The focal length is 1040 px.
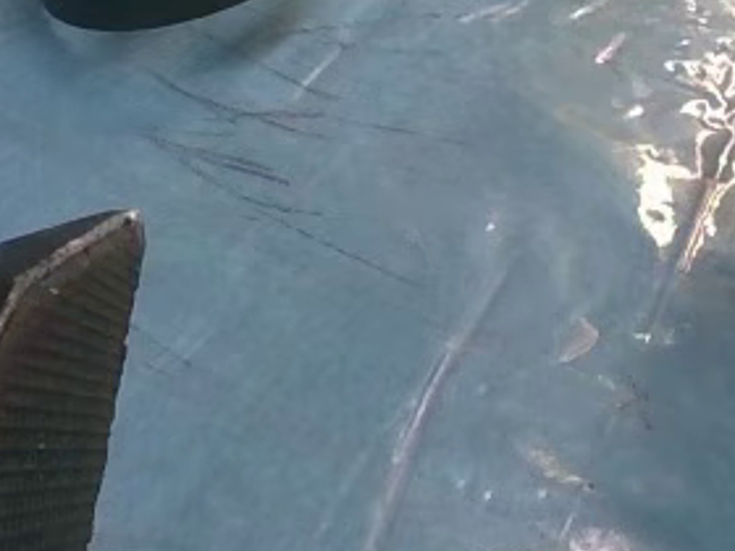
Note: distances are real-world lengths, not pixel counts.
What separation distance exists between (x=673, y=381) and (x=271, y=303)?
7.9 cm

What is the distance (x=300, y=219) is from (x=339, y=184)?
15 millimetres

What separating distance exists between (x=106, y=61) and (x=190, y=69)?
0.021m

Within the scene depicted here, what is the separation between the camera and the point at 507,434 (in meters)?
0.190

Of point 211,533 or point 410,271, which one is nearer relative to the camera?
point 211,533

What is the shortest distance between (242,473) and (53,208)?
7.7 centimetres

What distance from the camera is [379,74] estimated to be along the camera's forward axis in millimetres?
267

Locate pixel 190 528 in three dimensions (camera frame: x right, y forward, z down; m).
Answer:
(-0.028, 0.171, 0.040)

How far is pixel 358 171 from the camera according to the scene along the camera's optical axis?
238 mm

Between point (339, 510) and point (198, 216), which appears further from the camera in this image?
point (198, 216)

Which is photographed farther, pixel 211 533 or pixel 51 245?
pixel 211 533

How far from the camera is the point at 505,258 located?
0.223m

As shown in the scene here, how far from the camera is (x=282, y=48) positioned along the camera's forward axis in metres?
0.272

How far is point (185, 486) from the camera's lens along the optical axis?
176 millimetres

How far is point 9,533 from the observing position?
0.245 ft

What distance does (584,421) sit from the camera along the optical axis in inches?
7.61

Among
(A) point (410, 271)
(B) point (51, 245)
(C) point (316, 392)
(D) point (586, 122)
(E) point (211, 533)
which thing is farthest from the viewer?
(D) point (586, 122)

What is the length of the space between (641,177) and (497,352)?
0.071 m

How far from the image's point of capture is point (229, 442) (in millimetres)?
183

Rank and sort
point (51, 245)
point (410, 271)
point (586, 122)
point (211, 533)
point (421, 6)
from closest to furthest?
point (51, 245)
point (211, 533)
point (410, 271)
point (586, 122)
point (421, 6)

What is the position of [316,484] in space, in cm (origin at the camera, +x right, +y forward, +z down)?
(-0.8, 17.9, 3.5)

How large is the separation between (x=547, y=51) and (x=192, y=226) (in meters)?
0.120

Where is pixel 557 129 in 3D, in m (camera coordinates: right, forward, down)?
(0.048, 0.258, -0.037)
